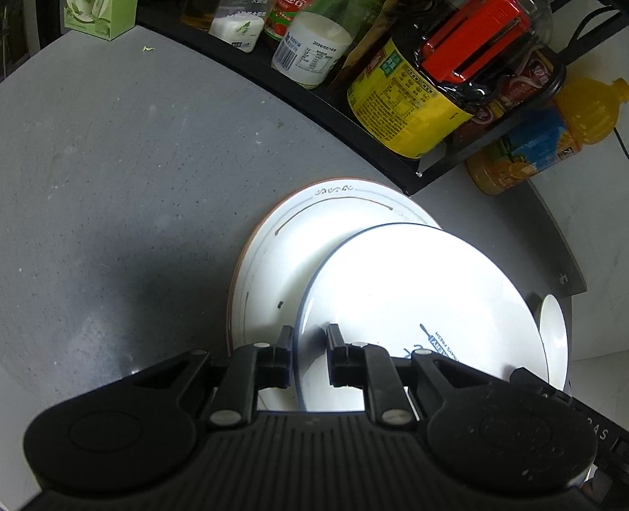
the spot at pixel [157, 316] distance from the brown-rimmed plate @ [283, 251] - 8 cm.
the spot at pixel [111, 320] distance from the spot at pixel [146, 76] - 19 cm.
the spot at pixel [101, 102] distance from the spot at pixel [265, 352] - 21 cm.
